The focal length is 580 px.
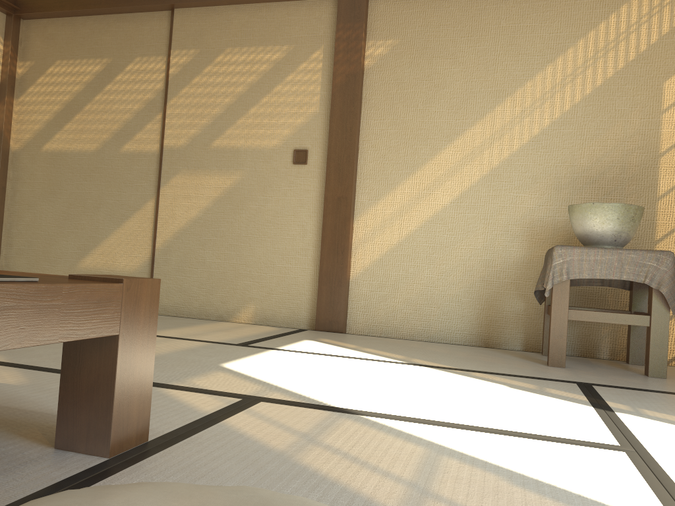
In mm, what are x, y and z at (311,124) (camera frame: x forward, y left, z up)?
(3934, 175, 863)

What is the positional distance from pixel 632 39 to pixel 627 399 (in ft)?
7.53

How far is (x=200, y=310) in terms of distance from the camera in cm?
410

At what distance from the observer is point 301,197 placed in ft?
12.9

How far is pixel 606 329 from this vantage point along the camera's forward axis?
11.1 ft

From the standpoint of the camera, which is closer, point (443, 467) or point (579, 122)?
point (443, 467)

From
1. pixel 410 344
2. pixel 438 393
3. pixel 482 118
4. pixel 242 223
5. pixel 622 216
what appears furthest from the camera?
pixel 242 223

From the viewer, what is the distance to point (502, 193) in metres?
3.57

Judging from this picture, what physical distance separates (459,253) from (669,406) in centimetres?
172

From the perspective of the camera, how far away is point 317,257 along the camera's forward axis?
12.7 ft

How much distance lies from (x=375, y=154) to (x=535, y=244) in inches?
45.2

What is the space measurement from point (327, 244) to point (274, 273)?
1.47 ft

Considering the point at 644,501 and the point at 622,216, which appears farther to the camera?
the point at 622,216

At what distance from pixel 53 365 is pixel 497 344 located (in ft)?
8.12

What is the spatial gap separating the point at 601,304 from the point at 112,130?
3591mm

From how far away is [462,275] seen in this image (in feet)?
11.8

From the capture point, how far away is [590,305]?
340 centimetres

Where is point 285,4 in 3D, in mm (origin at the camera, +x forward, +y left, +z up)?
(4028, 357, 1710)

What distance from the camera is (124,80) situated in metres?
4.39

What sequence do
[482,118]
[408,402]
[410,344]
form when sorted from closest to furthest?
[408,402], [410,344], [482,118]

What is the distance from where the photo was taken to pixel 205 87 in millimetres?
4165

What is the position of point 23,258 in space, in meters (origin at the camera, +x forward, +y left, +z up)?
(4.56, 2.45, -0.04)

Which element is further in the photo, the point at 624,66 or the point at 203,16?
the point at 203,16
